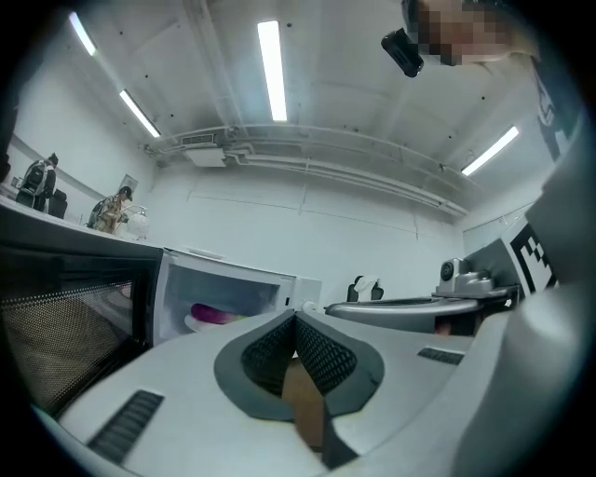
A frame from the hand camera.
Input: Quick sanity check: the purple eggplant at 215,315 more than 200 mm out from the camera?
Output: Yes.
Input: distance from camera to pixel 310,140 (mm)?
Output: 2286 mm.
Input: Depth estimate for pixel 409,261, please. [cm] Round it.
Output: 224 cm.
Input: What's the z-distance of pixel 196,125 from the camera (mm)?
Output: 2093 mm.
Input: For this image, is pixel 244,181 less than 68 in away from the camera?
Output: No.
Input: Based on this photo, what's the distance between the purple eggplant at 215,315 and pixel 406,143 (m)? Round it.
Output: 3.74 m.
